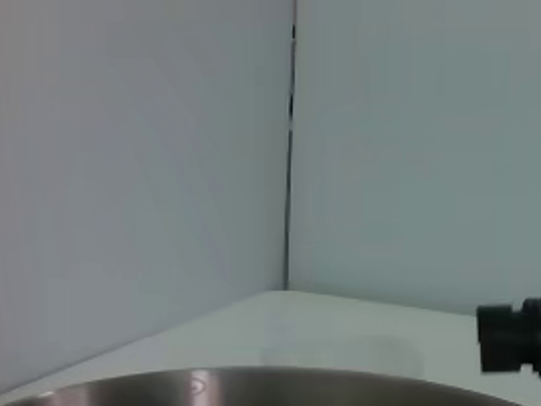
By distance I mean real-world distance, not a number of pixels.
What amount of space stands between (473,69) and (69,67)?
0.350m

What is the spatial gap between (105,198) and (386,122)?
0.294 meters

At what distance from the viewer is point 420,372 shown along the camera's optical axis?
78.7 cm

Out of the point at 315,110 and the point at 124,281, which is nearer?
the point at 124,281

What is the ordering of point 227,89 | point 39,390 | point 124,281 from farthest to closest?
1. point 227,89
2. point 124,281
3. point 39,390

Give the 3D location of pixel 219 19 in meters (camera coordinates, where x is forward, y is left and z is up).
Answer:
(0.908, 0.037, 0.134)

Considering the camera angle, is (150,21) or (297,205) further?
(297,205)

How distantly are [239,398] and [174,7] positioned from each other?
435 mm

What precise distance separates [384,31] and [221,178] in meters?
0.189

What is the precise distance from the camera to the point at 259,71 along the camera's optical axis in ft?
3.182

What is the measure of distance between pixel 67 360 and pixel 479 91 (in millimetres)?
395

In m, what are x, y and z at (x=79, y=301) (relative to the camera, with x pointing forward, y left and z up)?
(0.771, 0.118, -0.062)

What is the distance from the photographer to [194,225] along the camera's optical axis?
0.896 m

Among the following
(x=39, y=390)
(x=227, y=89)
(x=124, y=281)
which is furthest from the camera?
(x=227, y=89)

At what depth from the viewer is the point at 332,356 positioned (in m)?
0.821

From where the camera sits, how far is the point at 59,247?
751 mm

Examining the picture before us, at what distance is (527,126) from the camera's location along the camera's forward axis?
37.09 inches

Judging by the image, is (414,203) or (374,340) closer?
(374,340)

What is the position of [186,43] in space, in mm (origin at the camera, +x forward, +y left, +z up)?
(869, 58, 111)

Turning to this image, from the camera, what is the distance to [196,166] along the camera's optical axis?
2.933ft

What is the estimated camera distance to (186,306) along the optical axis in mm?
890

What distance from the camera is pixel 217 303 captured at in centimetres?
93.2

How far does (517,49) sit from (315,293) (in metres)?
0.267
